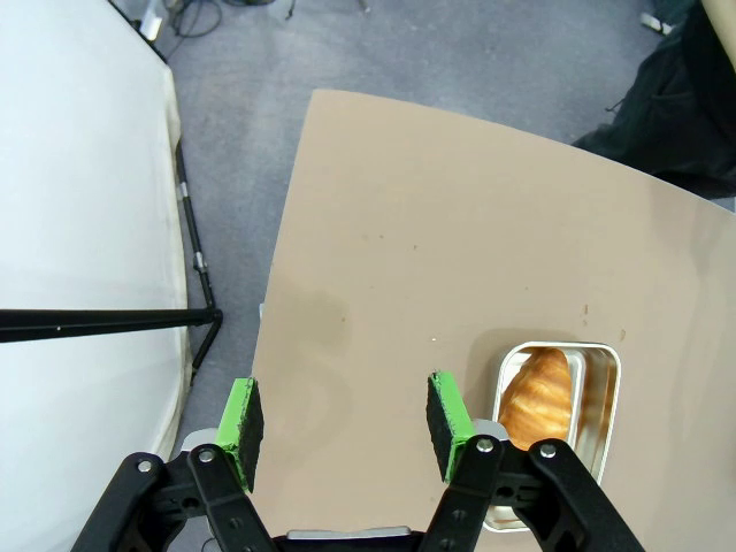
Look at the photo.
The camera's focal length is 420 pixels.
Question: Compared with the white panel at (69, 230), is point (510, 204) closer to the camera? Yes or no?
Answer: Yes.

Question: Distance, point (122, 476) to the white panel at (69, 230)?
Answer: 1062mm.

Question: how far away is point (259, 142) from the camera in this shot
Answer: 1599mm.

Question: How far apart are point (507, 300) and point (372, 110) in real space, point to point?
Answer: 238mm.

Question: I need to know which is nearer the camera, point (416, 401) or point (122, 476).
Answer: Point (122, 476).

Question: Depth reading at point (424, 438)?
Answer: 386mm.

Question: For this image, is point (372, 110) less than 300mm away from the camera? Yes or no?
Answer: No.

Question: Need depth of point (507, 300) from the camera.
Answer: 395mm.

